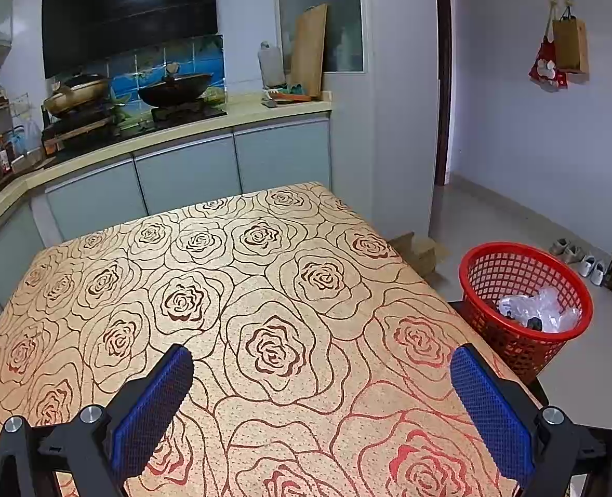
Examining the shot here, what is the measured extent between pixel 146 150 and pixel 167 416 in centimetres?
107.9

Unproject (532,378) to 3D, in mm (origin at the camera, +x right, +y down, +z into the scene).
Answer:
(326, 186, 349)

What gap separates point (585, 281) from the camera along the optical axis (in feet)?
4.050

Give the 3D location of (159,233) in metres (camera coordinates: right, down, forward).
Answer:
(-0.263, -0.029, 0.533)

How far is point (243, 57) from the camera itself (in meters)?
1.408

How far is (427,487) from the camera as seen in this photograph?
16.9 centimetres

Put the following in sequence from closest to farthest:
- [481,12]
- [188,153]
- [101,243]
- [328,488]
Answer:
1. [328,488]
2. [101,243]
3. [188,153]
4. [481,12]

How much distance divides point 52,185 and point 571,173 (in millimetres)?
2570

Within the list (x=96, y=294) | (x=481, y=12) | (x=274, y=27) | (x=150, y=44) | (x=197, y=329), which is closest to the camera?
(x=197, y=329)

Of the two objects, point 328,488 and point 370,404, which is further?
point 370,404

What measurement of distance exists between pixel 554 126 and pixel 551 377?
149.6 centimetres

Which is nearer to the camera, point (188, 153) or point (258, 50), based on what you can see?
point (188, 153)

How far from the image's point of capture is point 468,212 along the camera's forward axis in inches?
77.73

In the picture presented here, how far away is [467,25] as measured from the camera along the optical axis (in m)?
1.677

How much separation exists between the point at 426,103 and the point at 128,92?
1.333 meters

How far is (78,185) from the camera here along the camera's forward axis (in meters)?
0.887

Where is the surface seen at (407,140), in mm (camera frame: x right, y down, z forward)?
(353, -383, 1050)

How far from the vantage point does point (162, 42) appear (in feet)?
3.764

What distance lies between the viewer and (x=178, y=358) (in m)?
0.097

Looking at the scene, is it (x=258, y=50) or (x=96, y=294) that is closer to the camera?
(x=96, y=294)

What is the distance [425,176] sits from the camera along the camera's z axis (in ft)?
3.835

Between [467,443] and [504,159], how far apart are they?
89.16 inches

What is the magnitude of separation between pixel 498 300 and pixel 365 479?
1.318 ft
